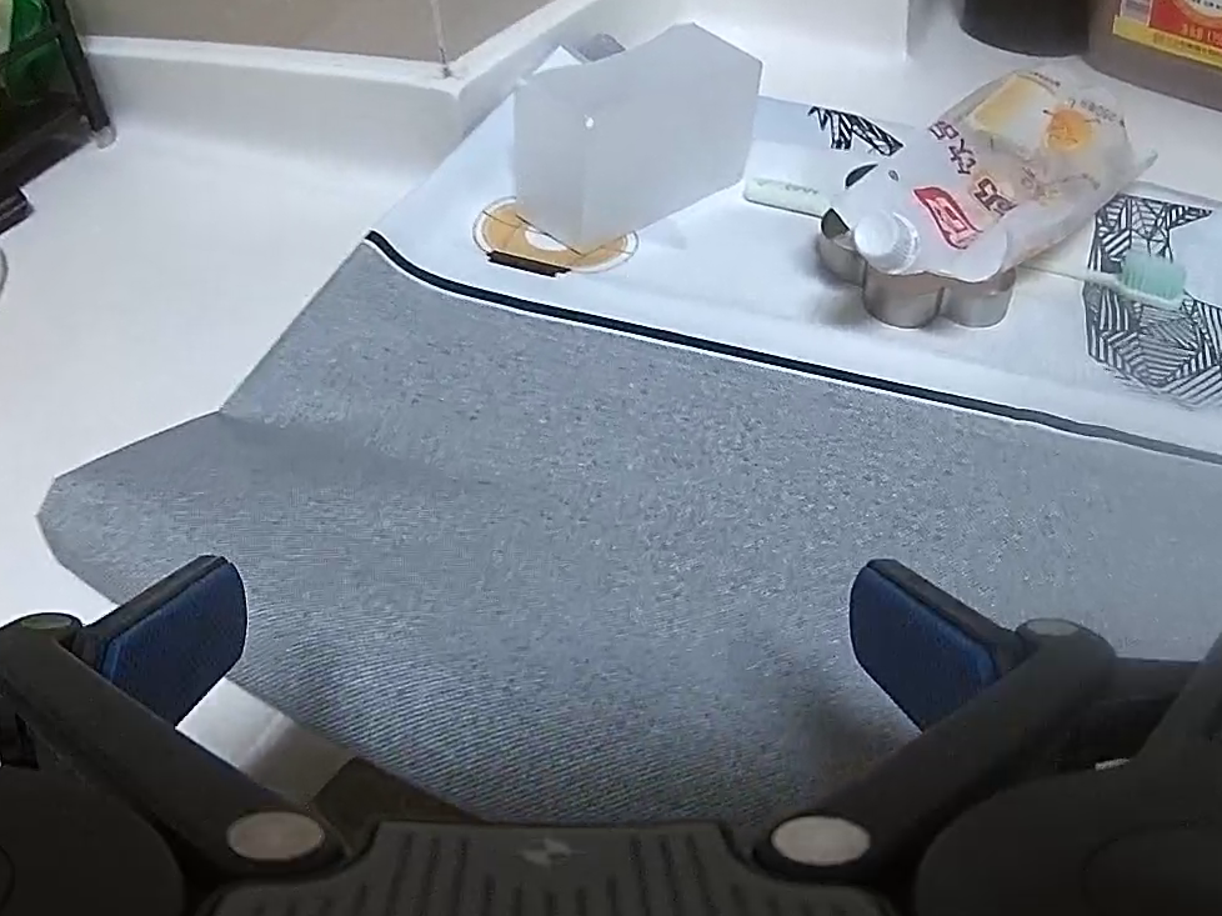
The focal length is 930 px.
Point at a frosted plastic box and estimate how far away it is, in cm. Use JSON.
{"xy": [636, 146], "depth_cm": 35.1}
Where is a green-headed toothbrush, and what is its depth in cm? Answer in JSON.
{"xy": [1142, 278], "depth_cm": 30.8}
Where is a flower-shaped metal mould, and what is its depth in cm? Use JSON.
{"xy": [917, 290], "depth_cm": 30.4}
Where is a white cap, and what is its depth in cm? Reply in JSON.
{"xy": [885, 238], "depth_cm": 29.4}
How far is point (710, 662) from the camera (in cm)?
21.1
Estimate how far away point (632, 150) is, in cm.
35.0
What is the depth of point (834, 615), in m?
0.226
